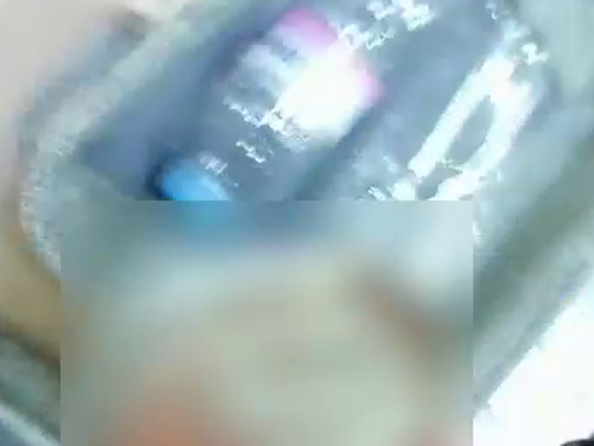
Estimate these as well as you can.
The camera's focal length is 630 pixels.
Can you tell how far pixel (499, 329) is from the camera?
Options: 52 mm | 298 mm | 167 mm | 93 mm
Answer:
298 mm
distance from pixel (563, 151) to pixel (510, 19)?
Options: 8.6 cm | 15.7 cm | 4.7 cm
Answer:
8.6 cm
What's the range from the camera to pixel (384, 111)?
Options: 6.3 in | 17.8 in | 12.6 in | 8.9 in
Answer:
12.6 in
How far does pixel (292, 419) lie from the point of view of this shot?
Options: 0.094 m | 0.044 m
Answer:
0.094 m
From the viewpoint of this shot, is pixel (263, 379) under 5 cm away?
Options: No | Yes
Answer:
No
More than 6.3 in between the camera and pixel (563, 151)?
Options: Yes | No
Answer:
Yes
